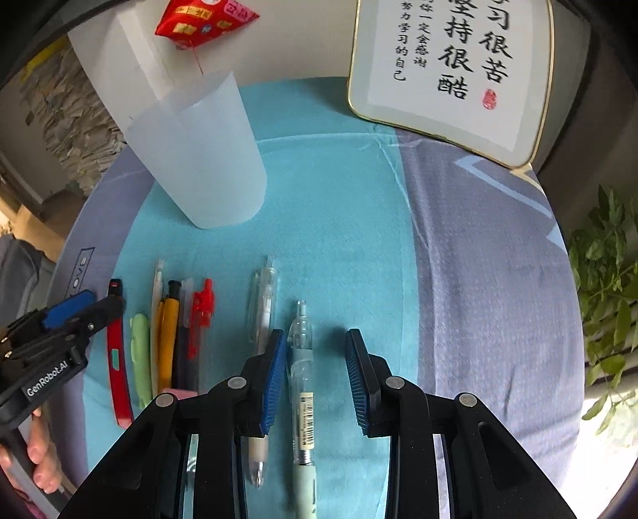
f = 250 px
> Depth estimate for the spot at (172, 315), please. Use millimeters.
approximately 130 mm
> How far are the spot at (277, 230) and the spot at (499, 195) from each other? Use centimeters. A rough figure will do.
approximately 18 cm
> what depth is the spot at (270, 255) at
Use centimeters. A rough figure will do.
approximately 16 cm
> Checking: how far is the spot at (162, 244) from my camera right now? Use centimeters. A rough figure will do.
approximately 17 cm
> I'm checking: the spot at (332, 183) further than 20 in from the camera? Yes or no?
no
